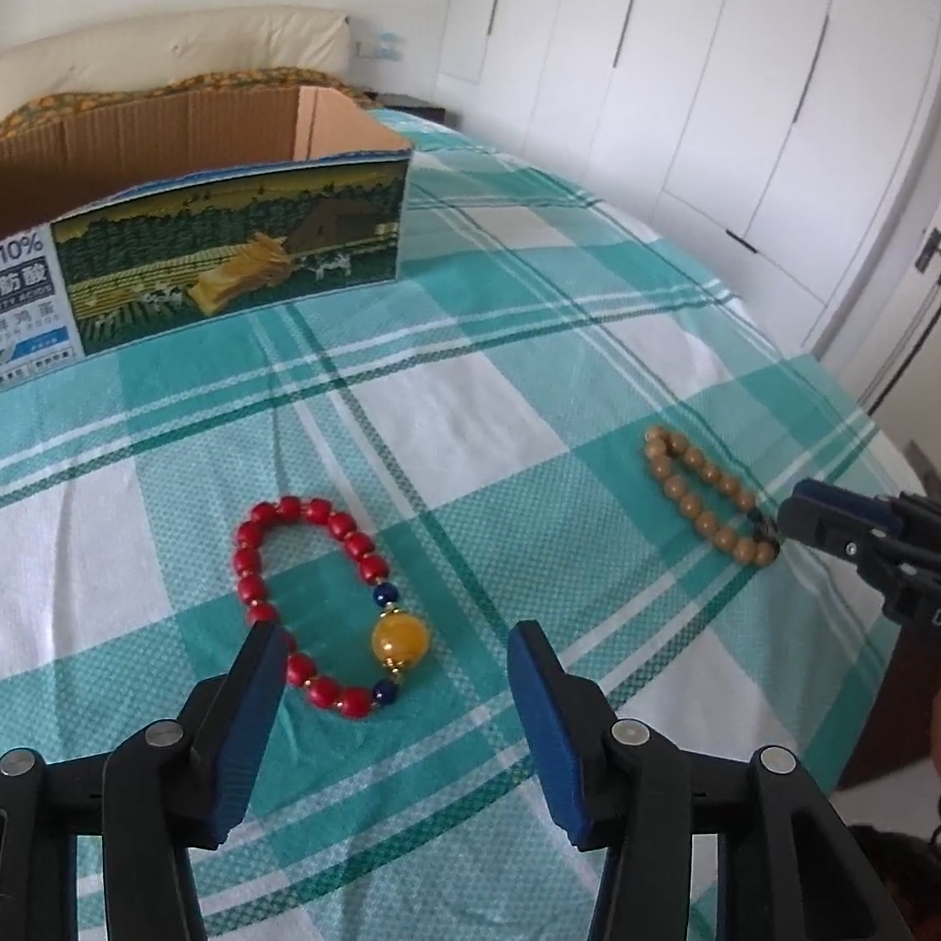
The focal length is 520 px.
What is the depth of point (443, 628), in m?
0.168
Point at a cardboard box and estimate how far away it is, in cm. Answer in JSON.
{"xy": [93, 232], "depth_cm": 18.0}
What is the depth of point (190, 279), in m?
0.229
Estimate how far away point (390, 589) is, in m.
0.171
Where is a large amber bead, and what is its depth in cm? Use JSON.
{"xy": [401, 635], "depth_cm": 15.3}
